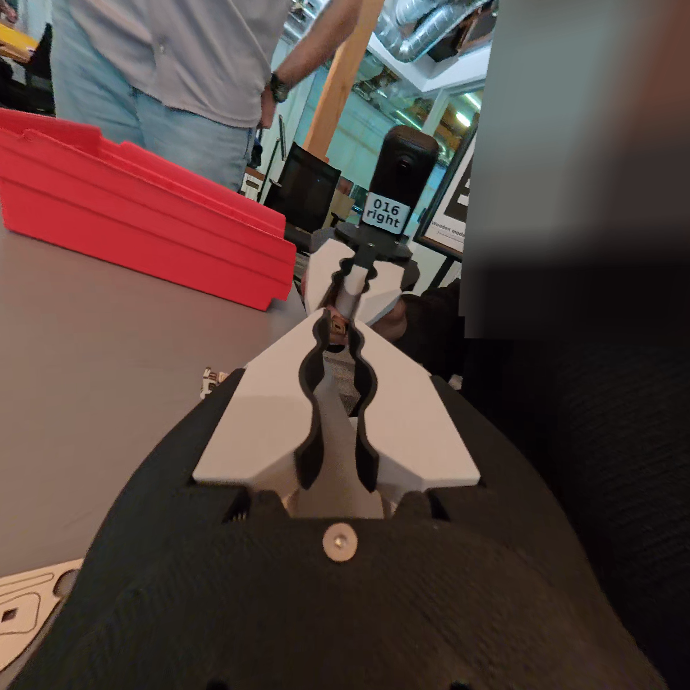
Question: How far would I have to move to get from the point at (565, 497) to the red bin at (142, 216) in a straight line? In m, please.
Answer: Somewhere around 0.460 metres.

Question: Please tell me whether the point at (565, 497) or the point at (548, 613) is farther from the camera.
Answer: I'd go with the point at (565, 497).

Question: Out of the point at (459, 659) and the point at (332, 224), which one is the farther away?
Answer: The point at (332, 224) is deeper.

